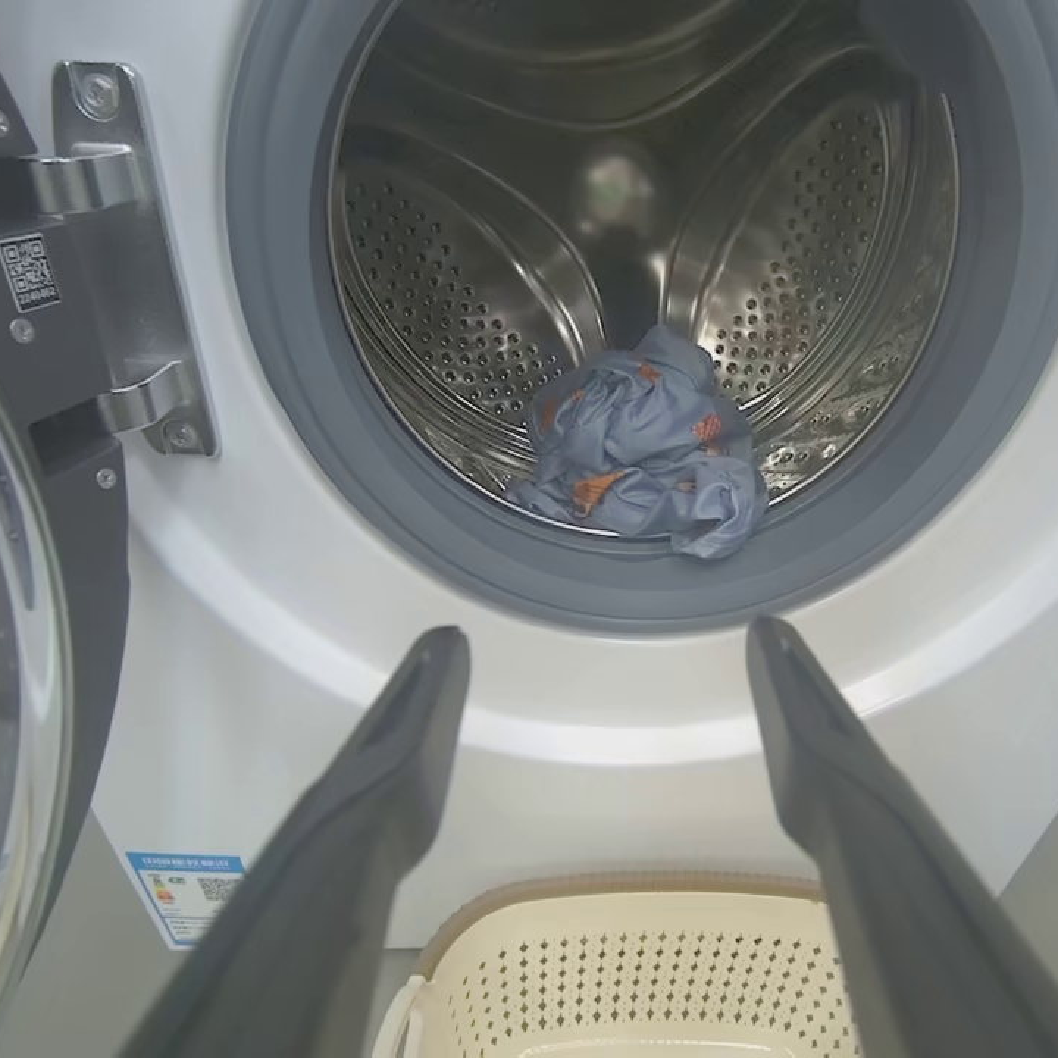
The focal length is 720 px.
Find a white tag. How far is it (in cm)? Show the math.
Position in the image: (28, 274)
Edges: (18, 237), (38, 308)
Span in the image = sqrt((38 - 18)**2 + (308 - 237)**2) = 74 px
True span ~ 2.0 cm
Distance = focal length * true span / span in the image = 720 * 2.0 / 74 = 19.5 cm
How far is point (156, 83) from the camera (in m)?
0.22
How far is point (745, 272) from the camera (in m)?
0.56
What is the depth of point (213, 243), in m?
0.25
